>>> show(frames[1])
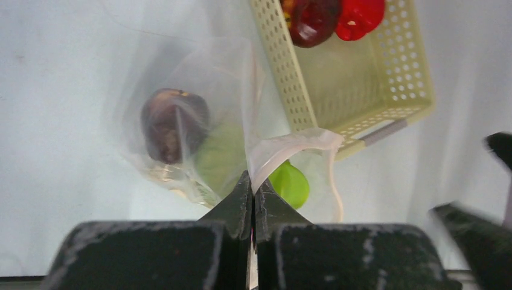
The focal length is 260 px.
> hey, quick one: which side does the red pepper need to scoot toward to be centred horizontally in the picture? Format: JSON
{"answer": "left"}
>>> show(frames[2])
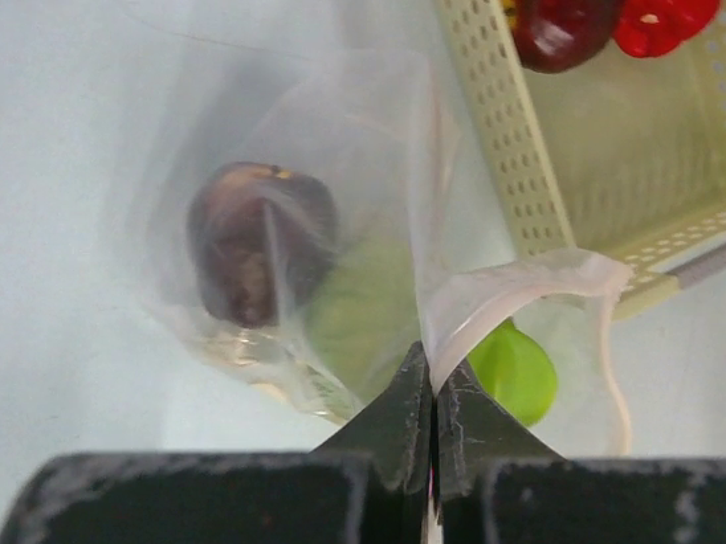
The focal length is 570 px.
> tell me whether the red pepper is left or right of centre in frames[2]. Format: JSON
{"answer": "right"}
